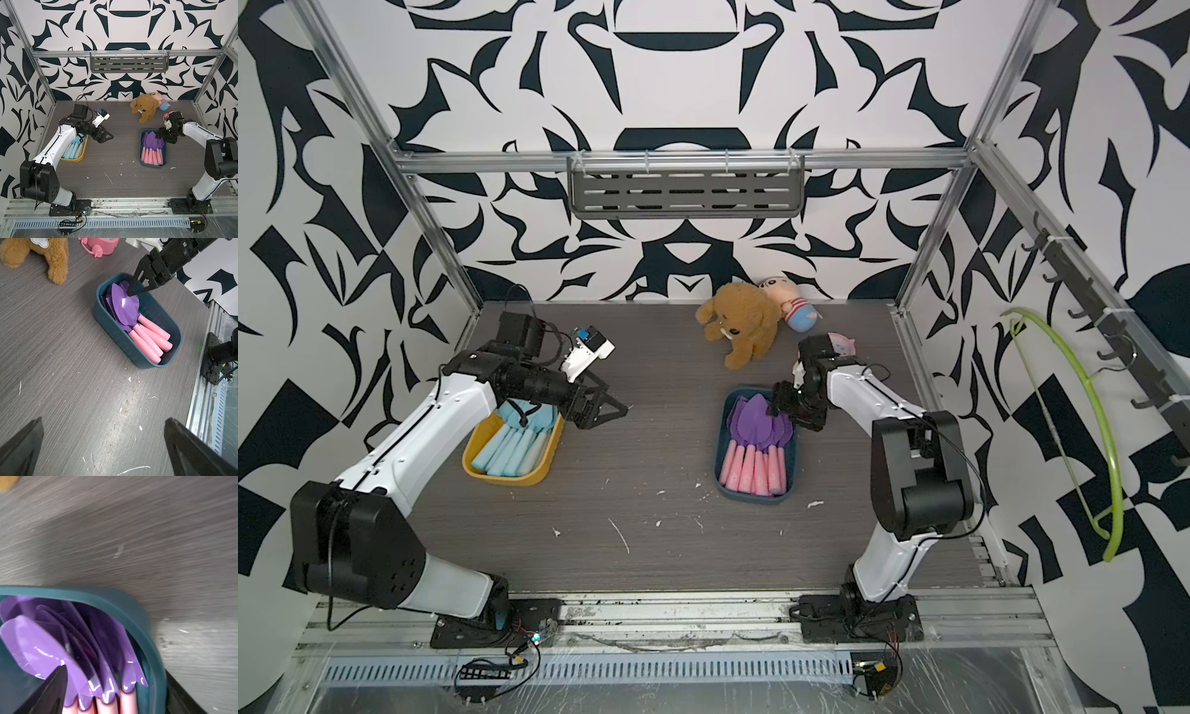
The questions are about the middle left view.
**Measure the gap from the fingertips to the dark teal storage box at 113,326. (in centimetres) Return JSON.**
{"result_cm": 24.8}

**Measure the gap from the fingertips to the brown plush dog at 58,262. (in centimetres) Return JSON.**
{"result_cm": 35.8}

